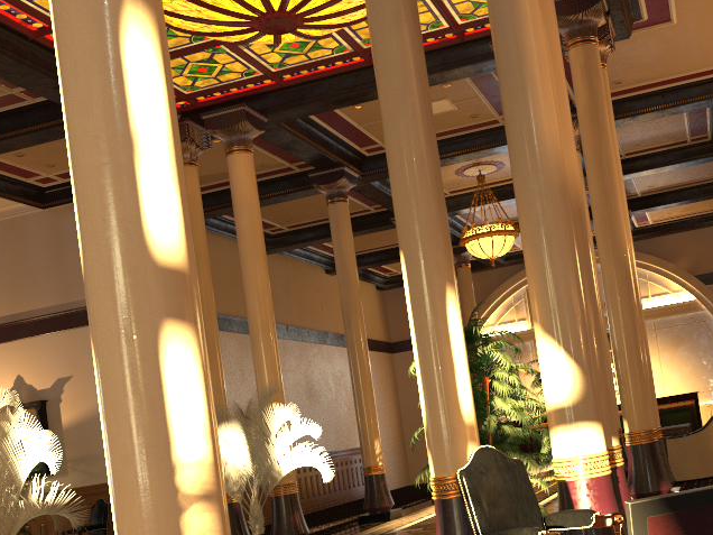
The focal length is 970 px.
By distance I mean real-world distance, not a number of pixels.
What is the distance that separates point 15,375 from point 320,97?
7.90 meters

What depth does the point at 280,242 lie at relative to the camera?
868 inches

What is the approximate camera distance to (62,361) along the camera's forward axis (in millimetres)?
17411

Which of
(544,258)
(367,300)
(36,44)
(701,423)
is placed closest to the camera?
(544,258)

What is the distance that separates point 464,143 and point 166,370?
1406cm

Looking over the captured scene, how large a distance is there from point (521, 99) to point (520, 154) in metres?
0.35

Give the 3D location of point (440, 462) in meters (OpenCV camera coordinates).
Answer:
(0.55, 1.26, 6.21)

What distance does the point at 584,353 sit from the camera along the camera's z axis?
6.02 m

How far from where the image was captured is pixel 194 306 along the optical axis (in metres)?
3.25

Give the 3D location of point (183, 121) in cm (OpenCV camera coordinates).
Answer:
(-226, -188, 1366)

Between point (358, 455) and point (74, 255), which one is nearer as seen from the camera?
point (74, 255)

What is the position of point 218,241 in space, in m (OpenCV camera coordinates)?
(-2.77, -0.48, 20.67)

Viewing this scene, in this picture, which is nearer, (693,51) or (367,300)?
(693,51)

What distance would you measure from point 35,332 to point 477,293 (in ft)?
47.2

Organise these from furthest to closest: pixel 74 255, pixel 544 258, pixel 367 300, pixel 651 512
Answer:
1. pixel 367 300
2. pixel 74 255
3. pixel 544 258
4. pixel 651 512

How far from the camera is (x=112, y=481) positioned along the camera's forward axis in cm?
312

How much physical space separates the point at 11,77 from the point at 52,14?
29.5ft

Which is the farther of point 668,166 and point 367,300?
point 367,300

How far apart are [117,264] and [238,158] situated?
10.4 m

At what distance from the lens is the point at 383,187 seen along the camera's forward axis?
18420 mm

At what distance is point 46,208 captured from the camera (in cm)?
1701

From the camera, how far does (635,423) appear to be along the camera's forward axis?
10333 mm

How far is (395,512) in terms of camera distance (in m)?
15.7
